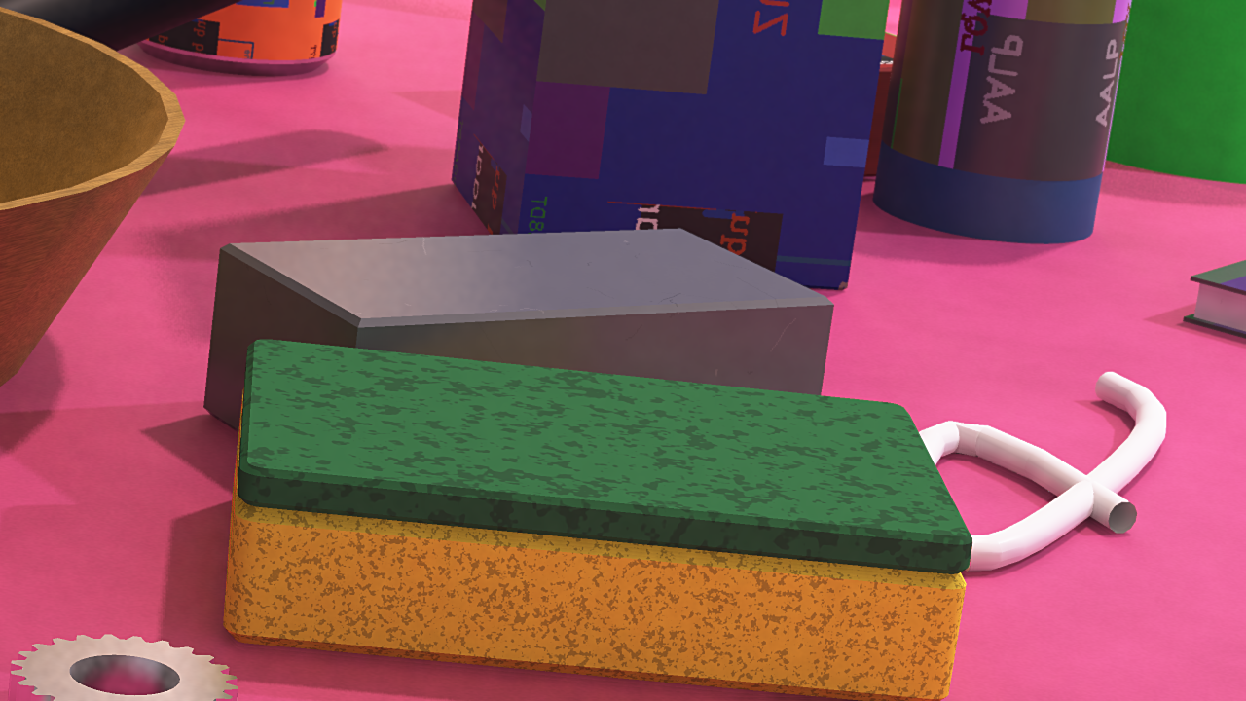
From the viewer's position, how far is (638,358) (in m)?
0.661

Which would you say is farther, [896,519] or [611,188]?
[611,188]

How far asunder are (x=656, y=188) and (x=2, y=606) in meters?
0.263

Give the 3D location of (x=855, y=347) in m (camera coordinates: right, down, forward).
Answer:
(0.047, -0.001, 0.773)

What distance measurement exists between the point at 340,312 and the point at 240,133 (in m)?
0.262

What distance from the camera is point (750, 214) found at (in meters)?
0.807

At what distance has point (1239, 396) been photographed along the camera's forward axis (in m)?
0.774

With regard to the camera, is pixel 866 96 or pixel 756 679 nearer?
pixel 756 679

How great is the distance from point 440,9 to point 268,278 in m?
0.426

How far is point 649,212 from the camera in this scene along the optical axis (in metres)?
0.802

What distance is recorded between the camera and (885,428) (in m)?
0.618

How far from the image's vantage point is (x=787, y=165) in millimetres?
805

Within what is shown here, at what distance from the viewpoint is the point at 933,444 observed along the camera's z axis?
69.3 cm

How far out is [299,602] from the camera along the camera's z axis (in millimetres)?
562

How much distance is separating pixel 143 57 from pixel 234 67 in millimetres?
25

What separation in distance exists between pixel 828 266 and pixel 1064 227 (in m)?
0.093

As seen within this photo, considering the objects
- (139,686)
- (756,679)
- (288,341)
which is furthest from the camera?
(288,341)

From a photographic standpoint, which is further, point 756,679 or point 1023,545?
point 1023,545

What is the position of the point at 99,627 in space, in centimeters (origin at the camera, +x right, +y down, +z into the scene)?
(-7.7, 4.1, 56.4)

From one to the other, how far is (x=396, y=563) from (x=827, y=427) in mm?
87

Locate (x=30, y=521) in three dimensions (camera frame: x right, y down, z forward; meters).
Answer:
(-0.093, 0.027, 0.606)

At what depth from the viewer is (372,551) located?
1.839ft

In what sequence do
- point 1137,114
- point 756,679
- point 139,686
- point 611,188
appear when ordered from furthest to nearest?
point 1137,114
point 611,188
point 756,679
point 139,686
